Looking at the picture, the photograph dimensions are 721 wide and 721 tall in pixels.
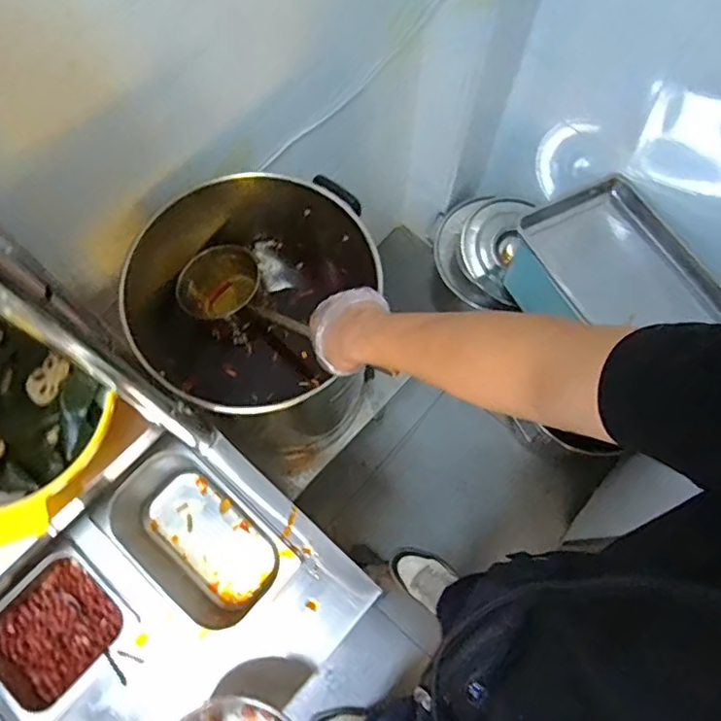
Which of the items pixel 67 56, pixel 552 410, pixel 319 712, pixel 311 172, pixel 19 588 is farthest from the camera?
pixel 311 172

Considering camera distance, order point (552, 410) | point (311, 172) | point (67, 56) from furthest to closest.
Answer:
point (311, 172), point (67, 56), point (552, 410)

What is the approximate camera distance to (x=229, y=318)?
3.090ft

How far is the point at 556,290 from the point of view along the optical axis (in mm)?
1175

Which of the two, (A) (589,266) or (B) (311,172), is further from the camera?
(B) (311,172)

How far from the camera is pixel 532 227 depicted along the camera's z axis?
1.23 meters

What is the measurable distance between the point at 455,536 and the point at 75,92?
136.5 centimetres

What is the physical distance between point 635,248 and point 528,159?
14.73 inches

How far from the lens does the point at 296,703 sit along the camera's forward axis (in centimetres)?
132.6

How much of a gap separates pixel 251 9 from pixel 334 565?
1124 millimetres

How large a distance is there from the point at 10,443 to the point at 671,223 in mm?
1287

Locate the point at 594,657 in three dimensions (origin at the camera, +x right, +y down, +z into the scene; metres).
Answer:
(0.164, 0.209, 0.404)

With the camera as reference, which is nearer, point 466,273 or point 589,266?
point 589,266

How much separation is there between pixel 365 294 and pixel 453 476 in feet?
2.97

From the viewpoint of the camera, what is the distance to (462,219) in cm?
149.6

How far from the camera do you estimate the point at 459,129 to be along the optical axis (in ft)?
4.55

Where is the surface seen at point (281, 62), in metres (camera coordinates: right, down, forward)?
(-0.182, -0.683, 1.319)

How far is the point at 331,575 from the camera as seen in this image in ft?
2.45

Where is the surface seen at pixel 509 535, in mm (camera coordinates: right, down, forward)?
(376, 442, 1448)

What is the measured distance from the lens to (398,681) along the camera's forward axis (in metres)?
1.38

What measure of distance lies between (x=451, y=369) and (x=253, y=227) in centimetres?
55.1

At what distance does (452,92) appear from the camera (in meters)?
1.30
